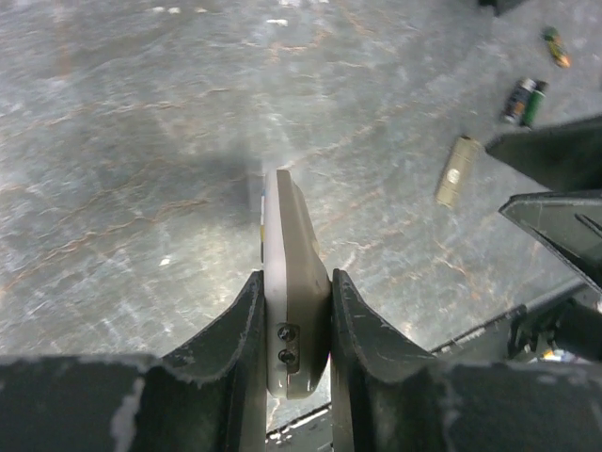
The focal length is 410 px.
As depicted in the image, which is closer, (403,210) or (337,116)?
(337,116)

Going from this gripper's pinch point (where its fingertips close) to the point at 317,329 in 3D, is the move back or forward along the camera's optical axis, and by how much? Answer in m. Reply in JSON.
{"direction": "back", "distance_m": 0.032}

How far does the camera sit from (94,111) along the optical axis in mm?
196

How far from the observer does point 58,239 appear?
203mm

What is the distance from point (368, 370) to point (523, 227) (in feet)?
0.63

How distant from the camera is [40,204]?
194 mm

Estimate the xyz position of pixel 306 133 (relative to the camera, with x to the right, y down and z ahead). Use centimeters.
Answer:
(0.3, -5.9, 25.9)

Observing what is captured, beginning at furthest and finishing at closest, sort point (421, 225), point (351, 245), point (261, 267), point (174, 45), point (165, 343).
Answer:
1. point (421, 225)
2. point (351, 245)
3. point (261, 267)
4. point (165, 343)
5. point (174, 45)

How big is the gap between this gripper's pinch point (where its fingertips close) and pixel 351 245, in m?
0.16

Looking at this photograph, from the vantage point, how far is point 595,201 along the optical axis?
0.19 metres

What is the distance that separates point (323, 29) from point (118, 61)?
120 mm

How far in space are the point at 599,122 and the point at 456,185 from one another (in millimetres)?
121

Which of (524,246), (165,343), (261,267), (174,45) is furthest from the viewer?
(524,246)

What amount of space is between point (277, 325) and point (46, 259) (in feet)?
0.49

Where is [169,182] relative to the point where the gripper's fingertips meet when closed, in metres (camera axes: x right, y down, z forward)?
(-0.072, -0.043, 0.074)

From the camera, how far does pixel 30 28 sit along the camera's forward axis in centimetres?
17.5

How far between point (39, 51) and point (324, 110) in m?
0.15

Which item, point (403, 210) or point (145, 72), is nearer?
point (145, 72)

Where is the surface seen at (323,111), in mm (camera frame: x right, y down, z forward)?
(14, -73, 260)

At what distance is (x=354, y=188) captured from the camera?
29.1cm

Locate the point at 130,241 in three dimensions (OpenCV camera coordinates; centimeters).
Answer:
(-9.2, 0.8, 22.1)

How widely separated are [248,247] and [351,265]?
89mm

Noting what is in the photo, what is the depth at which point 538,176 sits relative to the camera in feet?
0.87

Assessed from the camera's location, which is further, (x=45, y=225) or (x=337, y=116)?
(x=337, y=116)

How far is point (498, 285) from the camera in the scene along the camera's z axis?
42.8 centimetres

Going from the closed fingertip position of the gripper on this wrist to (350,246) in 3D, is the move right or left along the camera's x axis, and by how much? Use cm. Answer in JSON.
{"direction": "right", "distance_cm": 3.7}

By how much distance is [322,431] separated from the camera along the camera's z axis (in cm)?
34.4
